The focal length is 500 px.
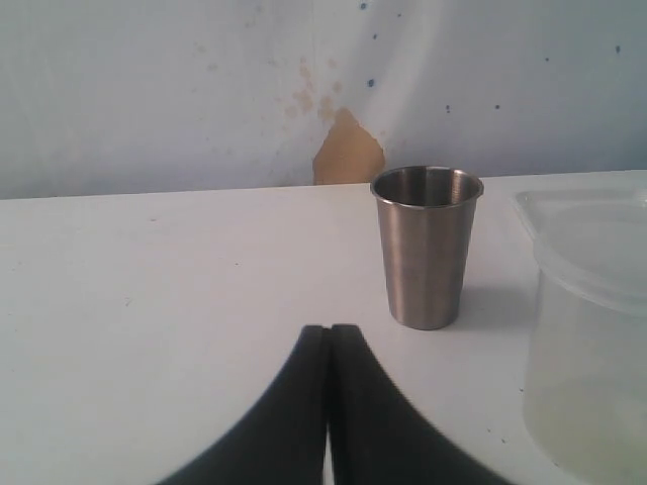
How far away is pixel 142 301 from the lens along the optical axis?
1.558 ft

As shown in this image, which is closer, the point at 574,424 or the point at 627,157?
the point at 574,424

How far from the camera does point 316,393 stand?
0.085 meters

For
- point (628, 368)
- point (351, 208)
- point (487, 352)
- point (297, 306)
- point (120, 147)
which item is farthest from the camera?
point (120, 147)

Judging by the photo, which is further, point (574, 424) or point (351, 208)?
point (351, 208)

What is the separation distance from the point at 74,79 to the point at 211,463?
74.5 cm

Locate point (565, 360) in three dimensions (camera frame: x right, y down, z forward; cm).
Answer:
(12.1, 6.9, 24.9)

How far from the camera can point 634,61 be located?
0.686m

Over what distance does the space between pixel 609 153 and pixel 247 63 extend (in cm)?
54.4

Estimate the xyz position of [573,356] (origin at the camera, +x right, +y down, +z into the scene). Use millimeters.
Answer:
(122, 66, 243)

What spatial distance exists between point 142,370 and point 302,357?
1.096 ft

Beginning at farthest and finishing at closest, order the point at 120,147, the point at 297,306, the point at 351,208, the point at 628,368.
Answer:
the point at 120,147
the point at 351,208
the point at 297,306
the point at 628,368

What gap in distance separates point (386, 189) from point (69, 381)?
29.2 centimetres

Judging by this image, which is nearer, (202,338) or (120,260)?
(202,338)

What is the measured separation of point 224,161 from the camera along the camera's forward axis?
74.7 cm

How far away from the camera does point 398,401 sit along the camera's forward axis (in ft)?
0.272

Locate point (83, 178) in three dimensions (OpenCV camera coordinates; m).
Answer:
(-0.361, -0.064, 0.759)

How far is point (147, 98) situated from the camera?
2.315ft

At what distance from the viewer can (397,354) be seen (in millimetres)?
391

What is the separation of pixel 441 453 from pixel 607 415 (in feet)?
0.756

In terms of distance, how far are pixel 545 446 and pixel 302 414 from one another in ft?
0.943

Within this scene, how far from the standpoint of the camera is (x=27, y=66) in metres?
0.685

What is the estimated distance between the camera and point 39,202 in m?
0.721
